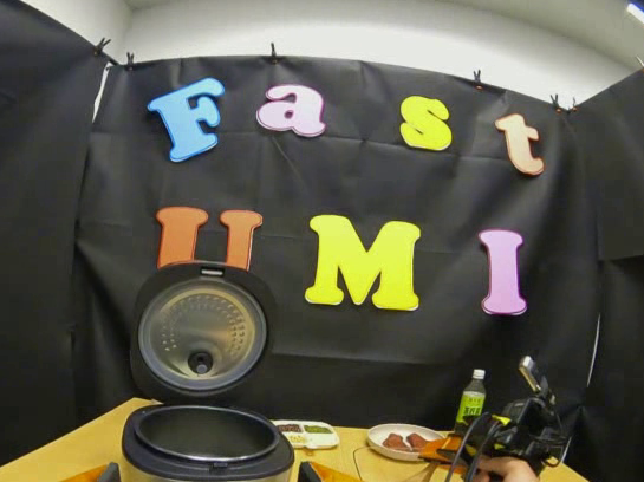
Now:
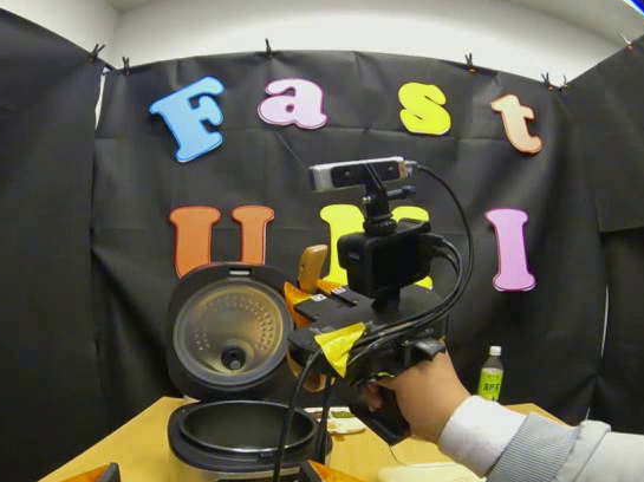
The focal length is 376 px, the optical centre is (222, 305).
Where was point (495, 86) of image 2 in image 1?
[501, 105]
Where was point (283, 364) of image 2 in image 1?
[252, 372]
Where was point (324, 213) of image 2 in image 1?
[313, 222]
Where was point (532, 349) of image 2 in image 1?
[516, 374]
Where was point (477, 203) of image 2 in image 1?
[472, 223]
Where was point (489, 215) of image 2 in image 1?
[483, 236]
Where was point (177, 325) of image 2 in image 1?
[144, 323]
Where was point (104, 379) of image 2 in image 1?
[77, 374]
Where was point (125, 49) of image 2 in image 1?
[132, 45]
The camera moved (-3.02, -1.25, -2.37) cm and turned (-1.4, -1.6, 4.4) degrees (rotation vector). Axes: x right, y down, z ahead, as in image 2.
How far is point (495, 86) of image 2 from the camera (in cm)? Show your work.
Same point in image 1: (501, 105)
Lens distortion: too large to triangulate
Depth by eye ~ 93.3 cm
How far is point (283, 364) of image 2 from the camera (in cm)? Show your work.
Same point in image 1: (252, 372)
Lens distortion: too large to triangulate
Depth by eye ~ 60.9 cm
